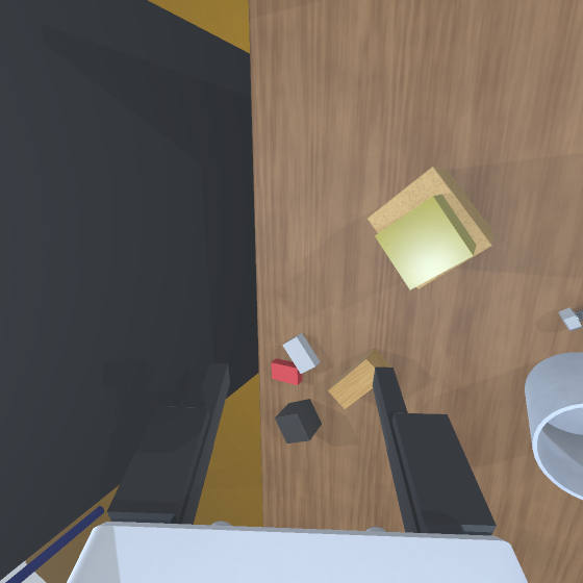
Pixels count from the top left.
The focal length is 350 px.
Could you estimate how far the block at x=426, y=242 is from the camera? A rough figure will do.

The block at x=426, y=242 is at a depth of 0.24 metres.

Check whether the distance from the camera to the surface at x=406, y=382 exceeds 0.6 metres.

No.

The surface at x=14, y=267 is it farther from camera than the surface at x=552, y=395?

Yes.

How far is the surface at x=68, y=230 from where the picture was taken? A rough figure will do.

The camera depth at the surface at x=68, y=230 is 0.60 metres.

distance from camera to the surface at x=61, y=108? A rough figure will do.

Measured from the camera, the surface at x=61, y=108 is 0.57 metres away.

